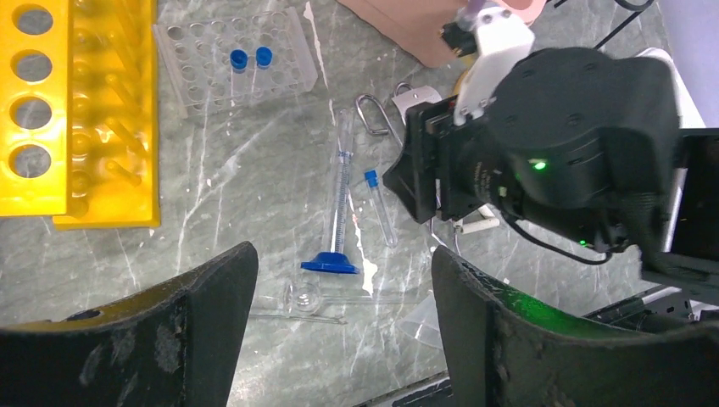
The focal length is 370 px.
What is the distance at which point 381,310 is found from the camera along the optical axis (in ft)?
1.278

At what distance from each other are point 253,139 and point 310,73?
3.40 inches

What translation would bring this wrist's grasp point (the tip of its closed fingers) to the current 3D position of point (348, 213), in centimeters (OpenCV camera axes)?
(-0.4, -1.0, 24.1)

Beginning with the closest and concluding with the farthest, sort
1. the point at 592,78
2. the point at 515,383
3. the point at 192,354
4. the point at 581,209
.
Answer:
the point at 515,383
the point at 192,354
the point at 592,78
the point at 581,209

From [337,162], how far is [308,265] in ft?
0.385

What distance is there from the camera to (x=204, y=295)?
0.320 ft

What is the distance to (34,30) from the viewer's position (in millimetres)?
260

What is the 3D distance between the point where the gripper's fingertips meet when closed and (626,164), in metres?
0.126

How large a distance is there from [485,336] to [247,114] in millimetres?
340

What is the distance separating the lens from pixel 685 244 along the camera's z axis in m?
0.175

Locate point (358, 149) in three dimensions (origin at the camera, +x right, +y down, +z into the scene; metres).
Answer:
(0.000, -0.061, 0.401)

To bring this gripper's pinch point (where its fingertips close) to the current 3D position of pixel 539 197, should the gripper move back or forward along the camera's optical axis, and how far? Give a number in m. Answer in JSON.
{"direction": "forward", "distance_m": 0.038}

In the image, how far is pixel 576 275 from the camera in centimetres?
48.0

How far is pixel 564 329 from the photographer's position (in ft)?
0.216

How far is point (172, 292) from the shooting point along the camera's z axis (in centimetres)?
9.0

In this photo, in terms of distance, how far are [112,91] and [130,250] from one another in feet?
0.463

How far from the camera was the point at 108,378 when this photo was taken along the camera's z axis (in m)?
0.061

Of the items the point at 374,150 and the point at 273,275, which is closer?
the point at 273,275

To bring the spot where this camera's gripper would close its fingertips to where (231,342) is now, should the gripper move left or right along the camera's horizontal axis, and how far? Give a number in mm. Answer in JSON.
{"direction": "left", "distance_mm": 35}

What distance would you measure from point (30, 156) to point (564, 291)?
0.588 metres

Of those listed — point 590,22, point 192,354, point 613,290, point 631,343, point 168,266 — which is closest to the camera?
point 631,343

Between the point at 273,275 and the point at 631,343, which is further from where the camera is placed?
the point at 273,275

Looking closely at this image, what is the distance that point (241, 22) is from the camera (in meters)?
0.375

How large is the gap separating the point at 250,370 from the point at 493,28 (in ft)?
1.136

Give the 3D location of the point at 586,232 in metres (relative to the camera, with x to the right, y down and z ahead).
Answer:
(0.129, 0.015, 0.206)

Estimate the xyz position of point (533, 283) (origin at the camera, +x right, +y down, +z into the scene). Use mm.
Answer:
(220, 98, 457)
